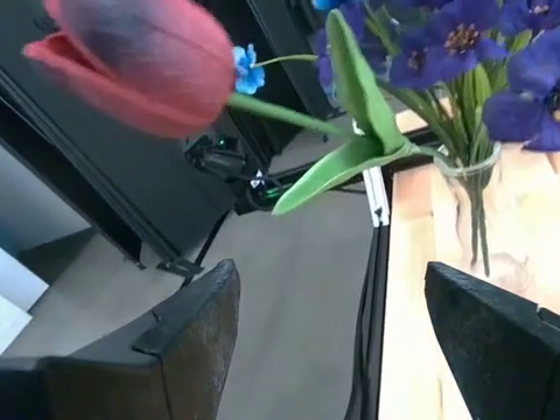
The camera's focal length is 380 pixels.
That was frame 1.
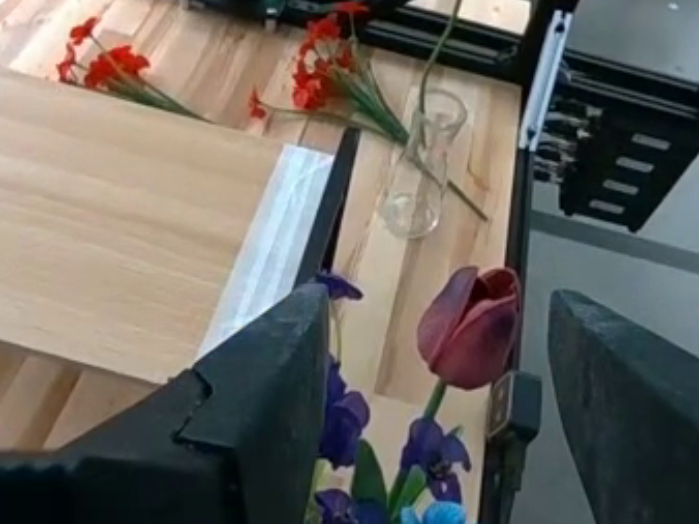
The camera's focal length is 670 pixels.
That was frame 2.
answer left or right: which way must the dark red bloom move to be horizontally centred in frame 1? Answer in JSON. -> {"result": "right"}
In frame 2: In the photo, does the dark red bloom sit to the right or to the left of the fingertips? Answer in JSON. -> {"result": "right"}
